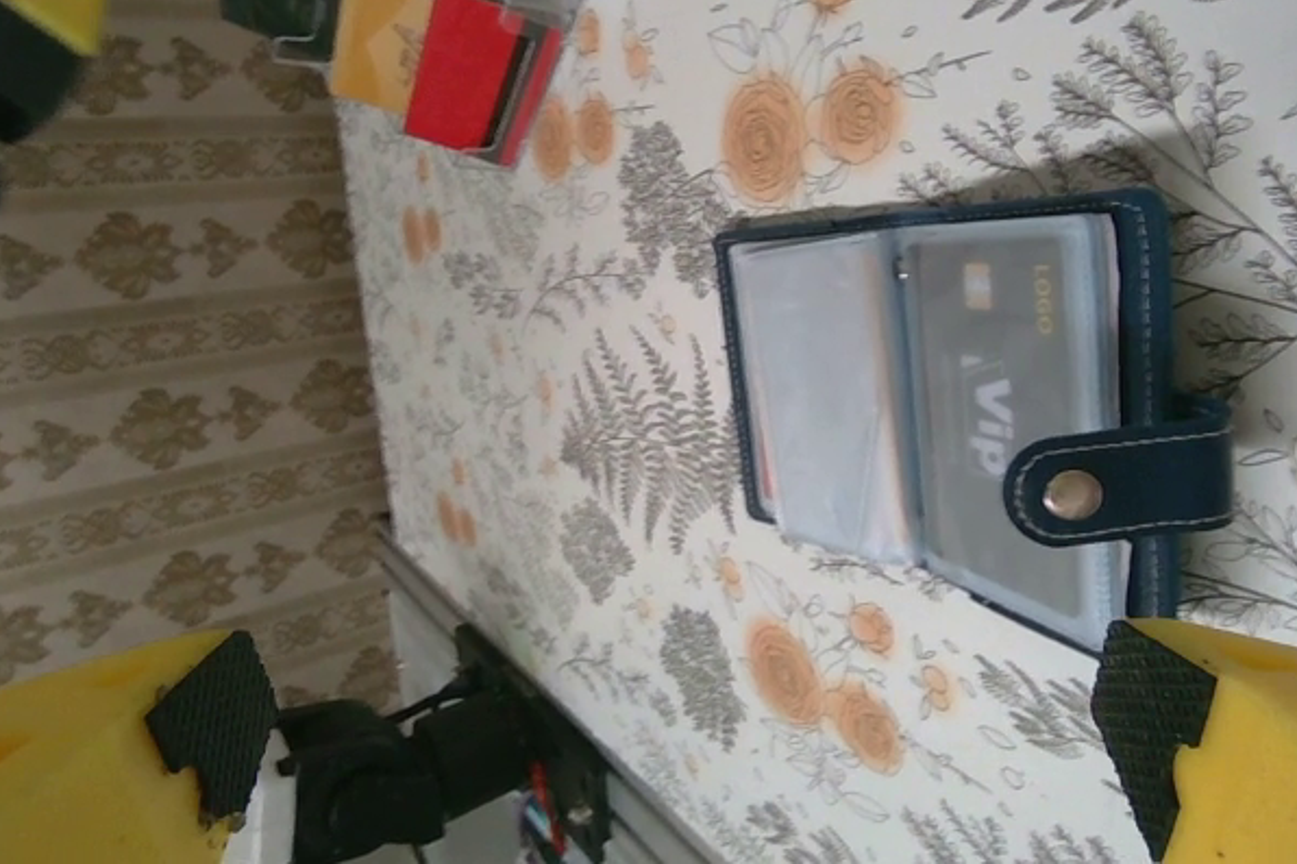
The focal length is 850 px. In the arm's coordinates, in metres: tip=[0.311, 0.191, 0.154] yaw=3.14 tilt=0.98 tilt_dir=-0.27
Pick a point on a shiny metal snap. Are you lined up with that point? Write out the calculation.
Shiny metal snap: at (1071, 499)
Going straight down, the gripper lands at: (1191, 447)
Error right in the picture: about -0.013 m
Error up in the picture: about -0.010 m
Picture right, in the arm's axes = (cos(yaw), sin(yaw)) = (cos(3.14), sin(3.14)) = (-1.000, 0.002)
Picture up, in the arm's axes = (-sin(yaw), cos(yaw)) = (-0.002, -1.000)
Move = error right * picture right + error up * picture up = -0.013 * (-1.000, 0.002) + (-0.010) * (-0.002, -1.000) = (0.013, 0.010) m
Target = tip + move = (0.311, 0.191) + (0.013, 0.010) = (0.324, 0.201) m
Distance to move = sqrt(0.013^2 + 0.010^2) = 0.016 m
Lined up (within 0.02 m)? 0.016 < 0.02, so yes
